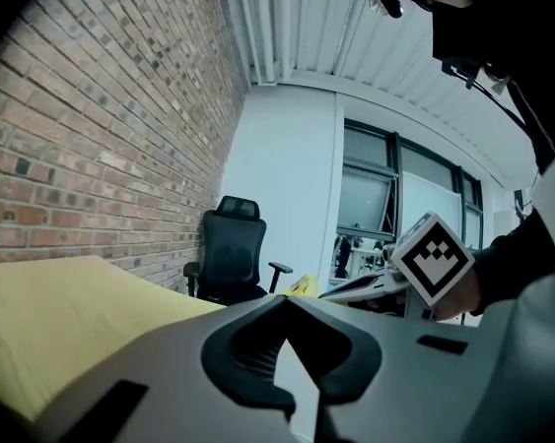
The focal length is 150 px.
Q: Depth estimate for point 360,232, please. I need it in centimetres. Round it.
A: 159 centimetres, roughly.
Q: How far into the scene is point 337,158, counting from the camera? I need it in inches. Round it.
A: 54 inches, roughly.
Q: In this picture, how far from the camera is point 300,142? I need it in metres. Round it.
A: Point 300,142 sits about 1.40 metres away.
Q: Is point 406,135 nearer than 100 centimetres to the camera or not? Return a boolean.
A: false
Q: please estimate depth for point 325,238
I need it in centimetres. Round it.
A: 131 centimetres.
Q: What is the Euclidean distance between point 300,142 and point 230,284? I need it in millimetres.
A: Approximately 1467 millimetres.
